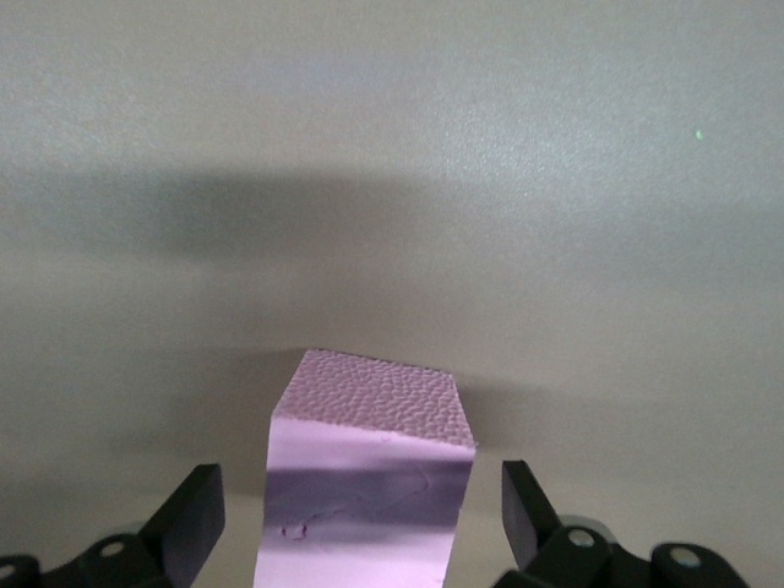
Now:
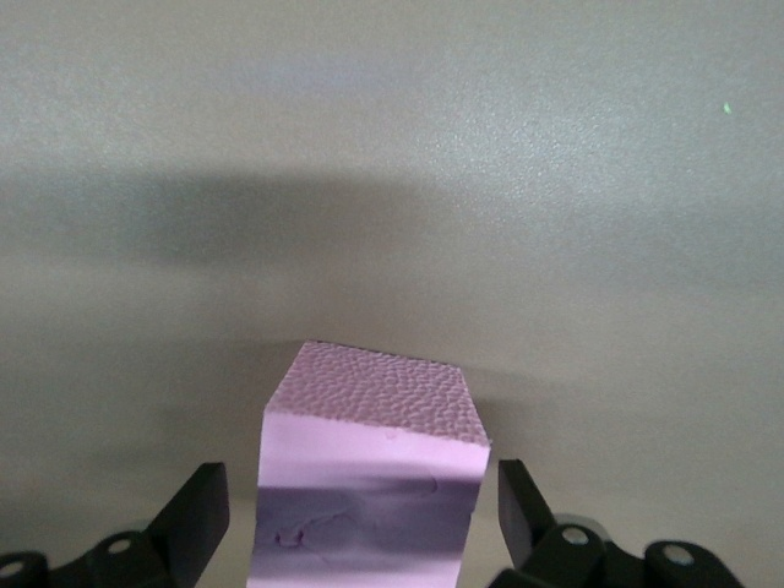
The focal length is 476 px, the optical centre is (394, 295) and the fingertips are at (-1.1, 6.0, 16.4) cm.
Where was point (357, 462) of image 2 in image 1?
[356, 462]
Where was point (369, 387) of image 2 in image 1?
[366, 393]
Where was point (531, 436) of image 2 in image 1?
[518, 438]
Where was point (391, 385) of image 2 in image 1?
[387, 391]
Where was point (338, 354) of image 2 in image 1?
[338, 362]
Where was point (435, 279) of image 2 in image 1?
[432, 283]
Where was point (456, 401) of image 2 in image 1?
[446, 406]
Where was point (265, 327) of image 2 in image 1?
[269, 335]
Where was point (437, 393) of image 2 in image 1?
[430, 399]
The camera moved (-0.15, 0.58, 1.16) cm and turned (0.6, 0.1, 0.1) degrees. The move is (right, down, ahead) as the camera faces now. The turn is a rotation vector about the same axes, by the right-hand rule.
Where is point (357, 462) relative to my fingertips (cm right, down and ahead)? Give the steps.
Match in image 1: (356, 462)
Lens distortion: small
Corrected for the turn = (356, 462) rotated by (-0.6, -0.1, -0.1) degrees = (355, 468)
Shift in y = 468 - 462 = 6 px, too small to triangulate
Depth ≈ 12.4 cm
Right of the camera = (x - centre x) · depth / focal length = (357 - 394) · 12.4 / 476 = -1.0 cm
Down from the camera = (y - centre y) · depth / focal length = (462 - 295) · 12.4 / 476 = 4.4 cm
From the fingertips = (right, down, depth) - fingertips = (-1.0, 4.4, 12.4) - (-1.1, 6.0, 16.4) = (0.1, -1.6, -4.0) cm
If I closed now, would that point be between the fingertips? no
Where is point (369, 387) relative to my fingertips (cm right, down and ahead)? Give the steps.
Match in image 1: (366, 393)
Lens distortion: small
Corrected for the turn = (366, 393) rotated by (-0.6, -0.1, -0.1) degrees = (365, 398)
Shift in y = 398 - 387 = 11 px
Pixels from centre = 398 - 295 = 103 px
Depth = (focal length · move down - pixels from centre · move ahead) / shift = (476 · 0.58 - 103 · 1.16) / 11 = (276.08 - 119.48) / 11 = 156.6 / 11 = 14.2 cm
Right of the camera = (x - centre x) · depth / focal length = (369 - 394) · 14.2 / 476 = -0.7 cm
Down from the camera = (y - centre y) · depth / focal length = (387 - 295) · 14.2 / 476 = 2.7 cm
From the fingertips = (right, down, depth) - fingertips = (-0.7, 2.7, 14.2) - (-1.1, 6.0, 16.4) = (0.4, -3.3, -2.2) cm
If I closed now, would that point be between the fingertips? no
